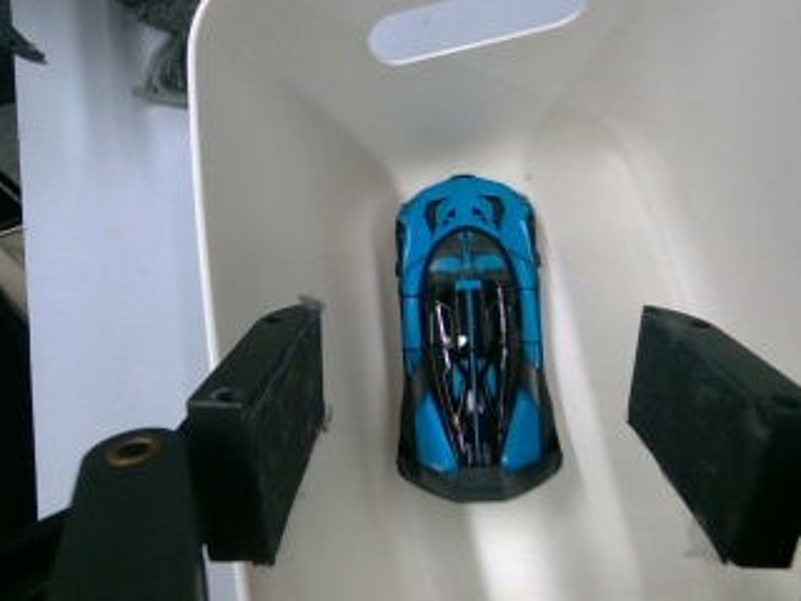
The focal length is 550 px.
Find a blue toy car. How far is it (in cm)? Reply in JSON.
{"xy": [479, 439], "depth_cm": 22.5}
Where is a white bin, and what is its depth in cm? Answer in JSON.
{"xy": [719, 133], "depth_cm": 22.7}
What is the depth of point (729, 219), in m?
0.237
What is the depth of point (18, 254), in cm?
42.7
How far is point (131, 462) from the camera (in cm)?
6.5
